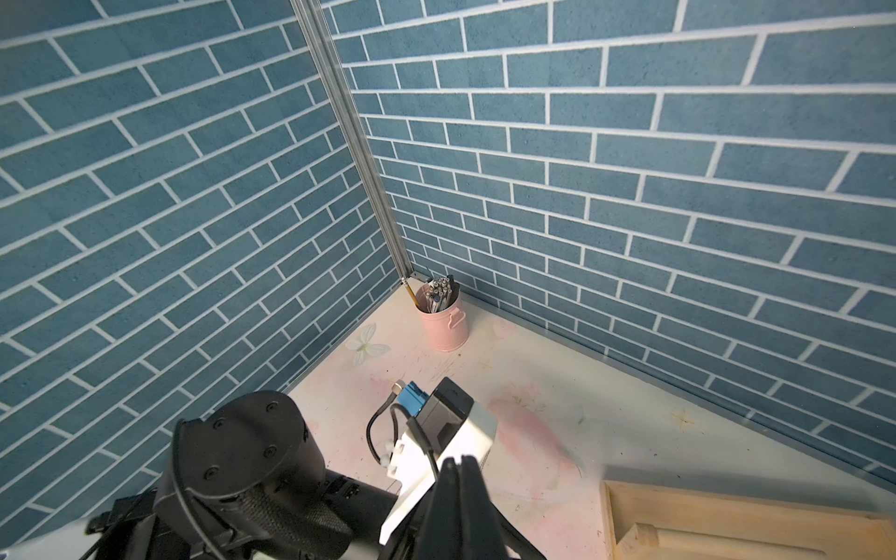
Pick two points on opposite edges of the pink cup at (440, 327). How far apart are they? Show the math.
Real span ≈ 8.3 cm
Endpoints: (426, 332), (465, 319)
Span in pixels = √((465 − 426)² + (332 − 319)²) = 41 px
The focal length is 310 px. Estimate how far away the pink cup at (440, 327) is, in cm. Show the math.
Distance from the camera = focal length × real span / span in pixels = 310 × 8.3 / 41 = 62.8 cm
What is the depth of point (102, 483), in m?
0.528
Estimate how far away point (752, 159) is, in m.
0.309
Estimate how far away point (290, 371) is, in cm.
74.5
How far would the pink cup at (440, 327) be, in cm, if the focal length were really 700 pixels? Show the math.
Distance from the camera = focal length × real span / span in pixels = 700 × 8.3 / 41 = 141.7 cm
